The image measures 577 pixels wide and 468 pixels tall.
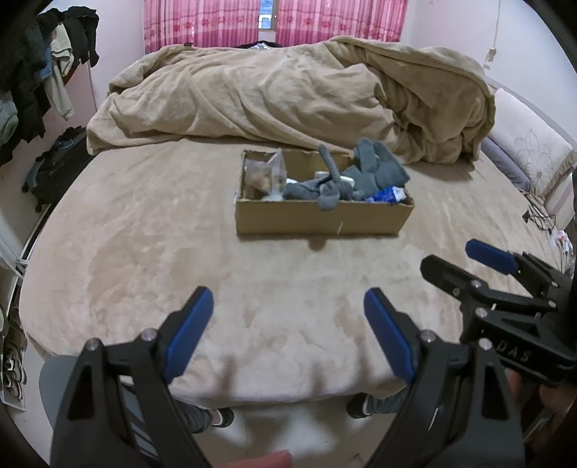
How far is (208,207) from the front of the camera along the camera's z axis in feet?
1.10

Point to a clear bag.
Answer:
(267,175)

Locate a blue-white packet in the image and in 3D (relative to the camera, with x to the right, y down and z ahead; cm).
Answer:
(388, 194), at (13.6, -5.1, 27.3)

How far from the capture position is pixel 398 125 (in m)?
0.49

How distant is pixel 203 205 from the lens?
0.34 m

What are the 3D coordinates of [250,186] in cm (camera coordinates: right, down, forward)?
(-5.2, -6.7, 31.1)

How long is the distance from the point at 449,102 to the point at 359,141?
0.29 m

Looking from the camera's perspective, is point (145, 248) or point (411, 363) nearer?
point (411, 363)

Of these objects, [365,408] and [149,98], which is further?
[365,408]

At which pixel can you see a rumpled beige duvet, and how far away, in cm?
(289,94), 41.4 cm

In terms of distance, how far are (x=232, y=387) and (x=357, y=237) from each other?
266 mm

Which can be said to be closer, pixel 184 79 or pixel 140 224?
pixel 140 224

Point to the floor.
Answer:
(39, 435)

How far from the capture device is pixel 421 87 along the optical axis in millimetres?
356

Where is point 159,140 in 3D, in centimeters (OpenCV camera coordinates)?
(-33.0, -24.2, 47.3)

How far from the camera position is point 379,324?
9.3 centimetres

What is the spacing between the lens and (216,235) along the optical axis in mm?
301

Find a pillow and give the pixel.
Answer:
[527, 151]

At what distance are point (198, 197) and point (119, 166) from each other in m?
0.28

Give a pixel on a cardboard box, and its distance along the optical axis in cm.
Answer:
[325, 218], 28.7 cm

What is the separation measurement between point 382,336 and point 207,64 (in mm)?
668

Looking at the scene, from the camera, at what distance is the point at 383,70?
16.26 inches

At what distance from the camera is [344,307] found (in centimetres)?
25.4
